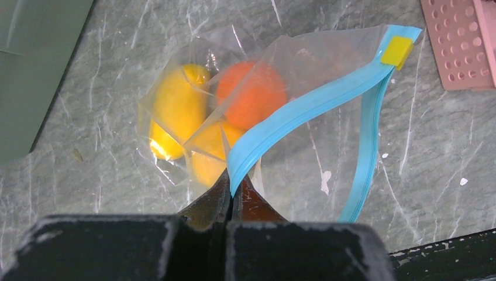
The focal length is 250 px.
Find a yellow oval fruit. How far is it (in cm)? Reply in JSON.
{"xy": [179, 103], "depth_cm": 28.6}
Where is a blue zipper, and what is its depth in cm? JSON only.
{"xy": [340, 91], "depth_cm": 11.7}
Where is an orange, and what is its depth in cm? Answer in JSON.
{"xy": [261, 91], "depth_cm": 27.4}
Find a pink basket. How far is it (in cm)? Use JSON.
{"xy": [460, 20], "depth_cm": 24.7}
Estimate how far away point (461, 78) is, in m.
0.276
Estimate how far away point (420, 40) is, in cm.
30.7
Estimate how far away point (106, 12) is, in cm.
32.8
